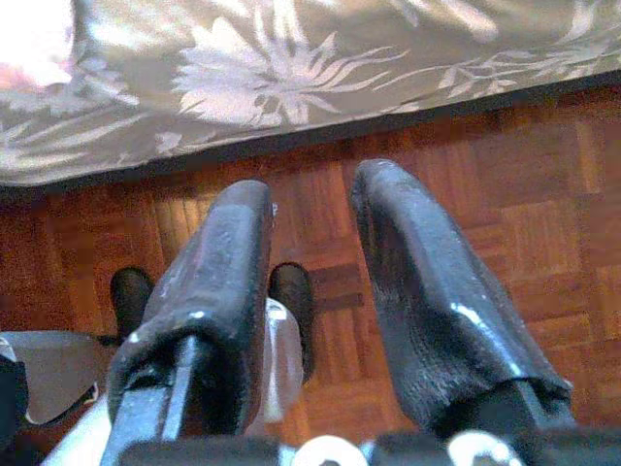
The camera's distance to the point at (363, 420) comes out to 70.8 cm.
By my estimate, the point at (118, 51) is 28.7 cm from the camera.
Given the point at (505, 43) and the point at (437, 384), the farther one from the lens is the point at (505, 43).
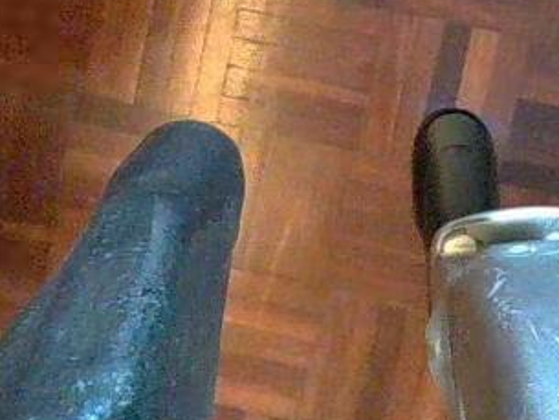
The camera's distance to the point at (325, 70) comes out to 63.9 cm.
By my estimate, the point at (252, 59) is 64.6 cm from the camera.
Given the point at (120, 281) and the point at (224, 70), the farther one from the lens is the point at (224, 70).
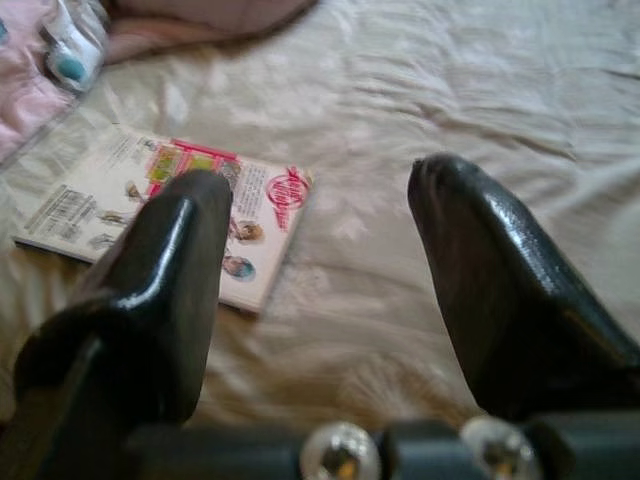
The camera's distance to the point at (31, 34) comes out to 45.1 cm.
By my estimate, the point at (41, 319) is 29.7 cm from the camera.
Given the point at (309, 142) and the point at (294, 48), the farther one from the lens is the point at (294, 48).
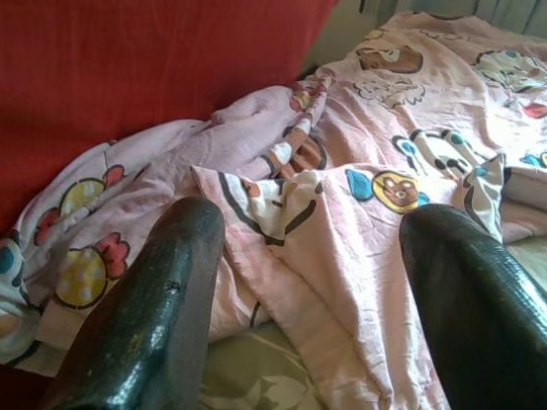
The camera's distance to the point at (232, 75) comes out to 64.2 cm.
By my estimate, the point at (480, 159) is 70.2 cm from the camera.
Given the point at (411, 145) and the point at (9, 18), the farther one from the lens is the point at (411, 145).
